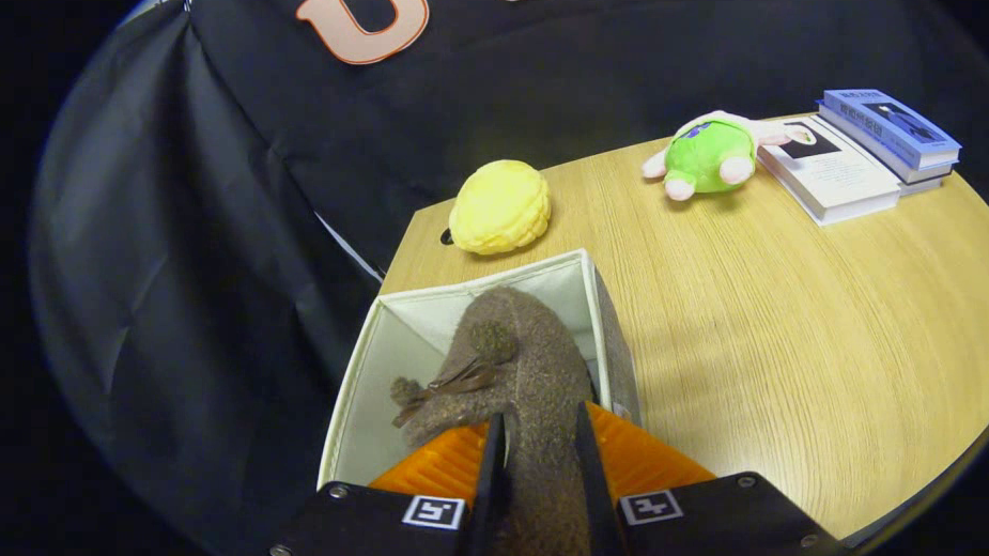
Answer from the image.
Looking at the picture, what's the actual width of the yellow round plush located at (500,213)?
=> 13.9 centimetres.
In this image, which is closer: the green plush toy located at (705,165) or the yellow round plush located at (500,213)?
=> The green plush toy.
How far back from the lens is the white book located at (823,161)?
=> 37.2 centimetres.
